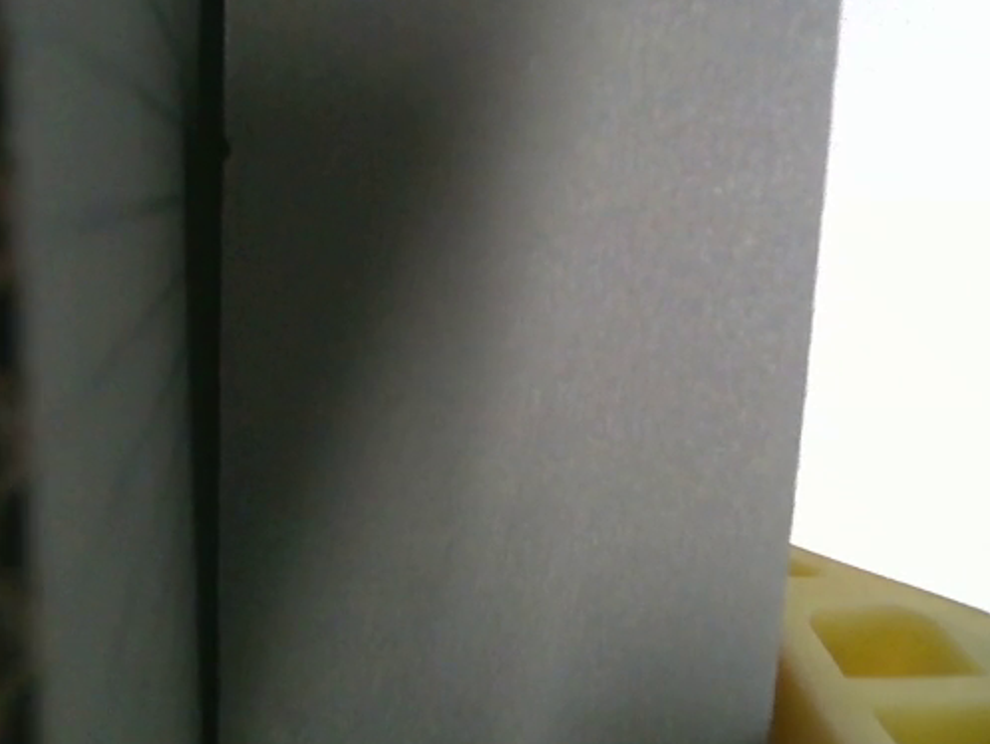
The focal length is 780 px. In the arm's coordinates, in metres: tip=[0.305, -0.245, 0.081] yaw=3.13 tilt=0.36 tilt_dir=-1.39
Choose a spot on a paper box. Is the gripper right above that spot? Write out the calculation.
Paper box: at (509, 303)
Spot straight below the gripper: (498, 569)
Gap right in the image ~ 0.003 m
Gap up in the image ~ 0.036 m
Image right, in the arm's axes = (cos(yaw), sin(yaw)) = (cos(3.13), sin(3.13)) = (-1.000, 0.012)
Image up, in the arm's axes = (-sin(yaw), cos(yaw)) = (-0.012, -1.000)
Move = gap right * image right + gap up * image up = 0.003 * (-1.000, 0.012) + 0.036 * (-0.012, -1.000) = (-0.003, -0.036) m
New position = tip + move = (0.305, -0.245) + (-0.003, -0.036) = (0.302, -0.281) m
Length of the move = sqrt((-0.003)**2 + (-0.036)**2) = 0.036 m
Lined up (within 0.02 m)? 0.036 >= 0.02, so no
